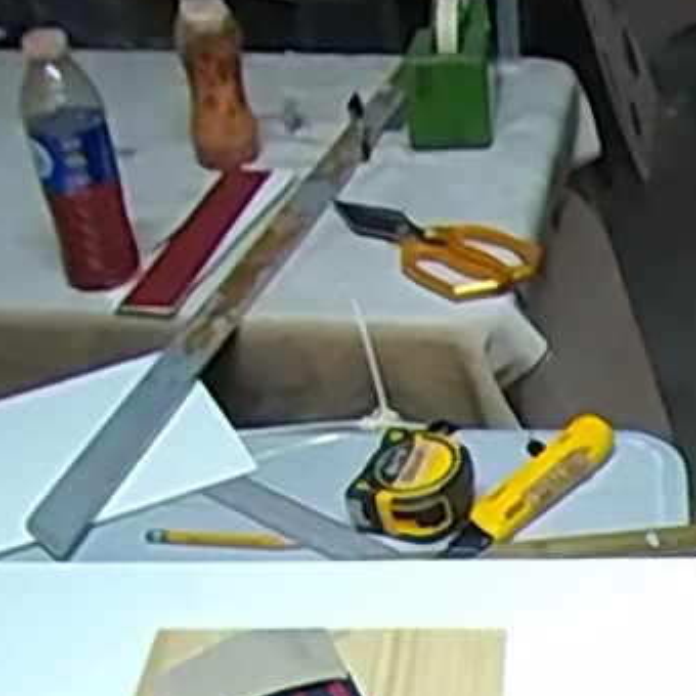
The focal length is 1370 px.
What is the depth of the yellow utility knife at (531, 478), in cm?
85.0
